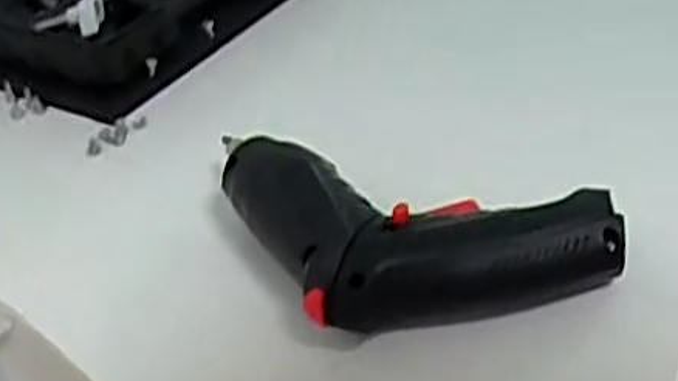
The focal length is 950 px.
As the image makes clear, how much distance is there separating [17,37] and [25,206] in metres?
0.121

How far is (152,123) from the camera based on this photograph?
525 millimetres

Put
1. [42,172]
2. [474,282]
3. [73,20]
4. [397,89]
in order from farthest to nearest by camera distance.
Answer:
[397,89] > [73,20] > [42,172] > [474,282]

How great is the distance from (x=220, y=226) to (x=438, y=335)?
125 millimetres

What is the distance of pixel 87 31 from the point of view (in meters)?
0.552

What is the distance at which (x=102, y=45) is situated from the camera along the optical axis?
0.528m

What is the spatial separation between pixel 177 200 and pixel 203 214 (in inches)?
1.02

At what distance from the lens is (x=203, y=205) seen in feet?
1.479

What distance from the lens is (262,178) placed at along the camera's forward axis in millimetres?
400

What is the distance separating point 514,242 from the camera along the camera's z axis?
0.351 m

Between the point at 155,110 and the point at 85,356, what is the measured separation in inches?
7.25

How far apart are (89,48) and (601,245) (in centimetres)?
30.8

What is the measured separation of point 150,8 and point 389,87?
183 mm

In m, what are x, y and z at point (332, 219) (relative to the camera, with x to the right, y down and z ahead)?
(-0.003, 0.011, 0.363)

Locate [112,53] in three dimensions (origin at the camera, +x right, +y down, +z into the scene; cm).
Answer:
(-12.3, -7.5, 52.2)

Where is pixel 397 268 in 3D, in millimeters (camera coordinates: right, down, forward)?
(21, 29, 345)

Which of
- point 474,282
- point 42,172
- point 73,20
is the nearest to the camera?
point 474,282

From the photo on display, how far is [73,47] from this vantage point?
52.9 cm

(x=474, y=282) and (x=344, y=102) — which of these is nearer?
(x=474, y=282)

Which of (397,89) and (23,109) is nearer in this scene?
(23,109)

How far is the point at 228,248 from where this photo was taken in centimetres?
42.7

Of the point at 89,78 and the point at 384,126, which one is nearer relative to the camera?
the point at 89,78

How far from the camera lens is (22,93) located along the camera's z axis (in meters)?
0.551
